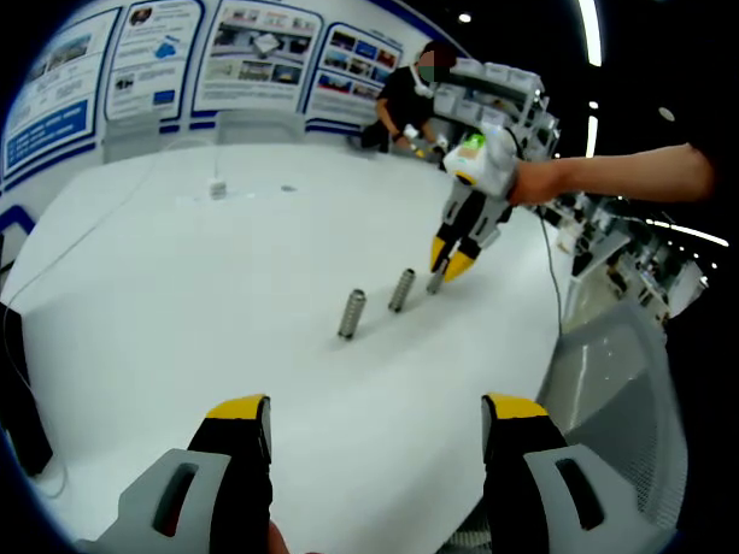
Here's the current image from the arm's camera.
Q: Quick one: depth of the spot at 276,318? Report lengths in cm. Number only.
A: 24.6
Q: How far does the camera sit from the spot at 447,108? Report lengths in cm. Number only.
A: 227.0
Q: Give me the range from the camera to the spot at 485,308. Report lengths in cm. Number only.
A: 36.2
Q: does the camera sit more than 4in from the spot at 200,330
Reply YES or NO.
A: YES
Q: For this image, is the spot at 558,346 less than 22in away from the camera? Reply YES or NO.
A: YES
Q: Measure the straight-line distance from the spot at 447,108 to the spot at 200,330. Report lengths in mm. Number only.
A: 2982
